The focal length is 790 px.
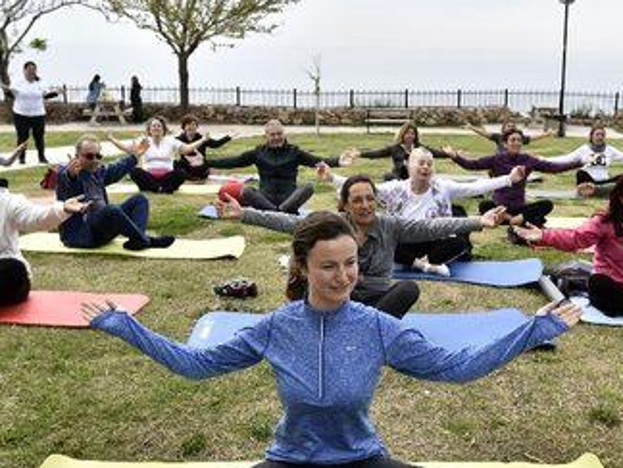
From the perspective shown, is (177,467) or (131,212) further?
(131,212)

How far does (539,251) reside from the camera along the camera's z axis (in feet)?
28.3

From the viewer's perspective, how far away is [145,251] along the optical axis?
27.7ft

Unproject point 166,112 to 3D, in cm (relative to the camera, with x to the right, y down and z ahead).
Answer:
(-517, -433, 2815)

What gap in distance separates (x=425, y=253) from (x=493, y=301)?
1.11m

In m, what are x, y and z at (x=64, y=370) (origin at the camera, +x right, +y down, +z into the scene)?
(-1.58, 0.87, 5.14)

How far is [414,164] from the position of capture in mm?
7124

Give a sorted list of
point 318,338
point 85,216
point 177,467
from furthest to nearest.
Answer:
point 85,216 > point 177,467 > point 318,338

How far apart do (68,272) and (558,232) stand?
4570 mm

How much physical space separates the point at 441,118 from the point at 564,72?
17.9 ft

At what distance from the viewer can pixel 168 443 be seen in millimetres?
4179

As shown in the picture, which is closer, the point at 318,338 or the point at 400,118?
the point at 318,338

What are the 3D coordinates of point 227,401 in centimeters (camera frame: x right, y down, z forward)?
(-48, 97, 467)

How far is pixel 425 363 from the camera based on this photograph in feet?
10.2

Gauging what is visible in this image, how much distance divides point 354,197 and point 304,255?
96.7 inches

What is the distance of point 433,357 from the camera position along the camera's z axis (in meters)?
3.08

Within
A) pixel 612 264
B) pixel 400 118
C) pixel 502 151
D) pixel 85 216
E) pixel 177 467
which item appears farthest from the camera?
pixel 400 118

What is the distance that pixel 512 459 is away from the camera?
4031 millimetres

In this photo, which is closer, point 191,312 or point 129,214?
point 191,312

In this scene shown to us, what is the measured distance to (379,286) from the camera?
5.76 meters

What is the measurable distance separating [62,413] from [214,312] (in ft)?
6.07

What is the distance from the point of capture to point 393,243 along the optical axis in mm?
5973

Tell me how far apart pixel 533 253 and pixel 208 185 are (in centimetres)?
632
